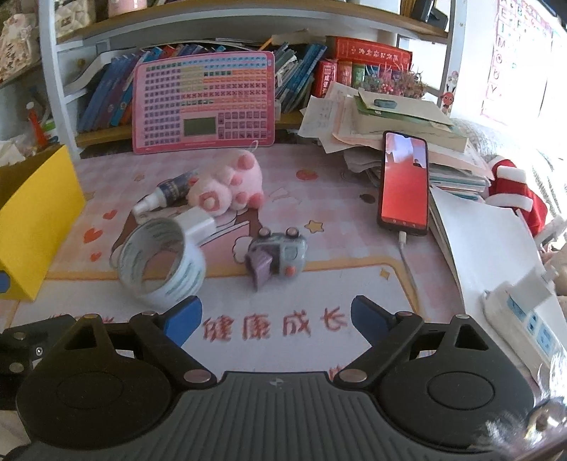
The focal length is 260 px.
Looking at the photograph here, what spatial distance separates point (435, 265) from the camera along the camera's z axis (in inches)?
11.76

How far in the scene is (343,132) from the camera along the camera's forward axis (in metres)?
0.404

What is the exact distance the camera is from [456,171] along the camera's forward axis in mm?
373

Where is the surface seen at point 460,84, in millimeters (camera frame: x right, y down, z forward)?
(701, -572, 689)

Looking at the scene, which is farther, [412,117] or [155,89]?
[155,89]

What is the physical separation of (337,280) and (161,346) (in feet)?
0.777

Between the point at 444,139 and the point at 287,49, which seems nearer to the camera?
the point at 444,139

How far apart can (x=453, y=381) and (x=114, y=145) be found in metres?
0.743

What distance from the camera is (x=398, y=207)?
33.0 cm

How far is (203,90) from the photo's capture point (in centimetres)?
48.1

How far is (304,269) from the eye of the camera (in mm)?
293

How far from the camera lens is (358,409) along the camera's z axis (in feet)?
0.145

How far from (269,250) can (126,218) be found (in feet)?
0.777

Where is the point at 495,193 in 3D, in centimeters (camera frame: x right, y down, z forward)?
(65.1, -12.6, 57.2)

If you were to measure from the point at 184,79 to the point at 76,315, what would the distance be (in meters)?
0.487

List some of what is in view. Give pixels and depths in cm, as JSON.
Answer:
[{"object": "white charger", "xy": [198, 222], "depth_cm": 30.6}, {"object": "pink checked mat", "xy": [319, 184], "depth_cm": 42.6}, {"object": "phone", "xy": [404, 184], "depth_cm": 33.8}]

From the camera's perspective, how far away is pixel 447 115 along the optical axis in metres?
0.493

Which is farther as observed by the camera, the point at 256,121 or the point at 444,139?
the point at 256,121
